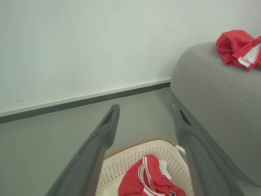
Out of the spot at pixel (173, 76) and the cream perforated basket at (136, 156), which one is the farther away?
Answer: Probably the spot at pixel (173, 76).
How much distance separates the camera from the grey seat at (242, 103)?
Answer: The depth is 34.0 cm.
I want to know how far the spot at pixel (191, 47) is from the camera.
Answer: It's about 52.8 cm away.
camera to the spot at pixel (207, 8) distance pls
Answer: That's 58.0 cm.
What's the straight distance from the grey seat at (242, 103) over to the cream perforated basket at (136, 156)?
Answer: The distance is about 36.1 cm.
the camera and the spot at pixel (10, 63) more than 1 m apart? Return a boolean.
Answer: false
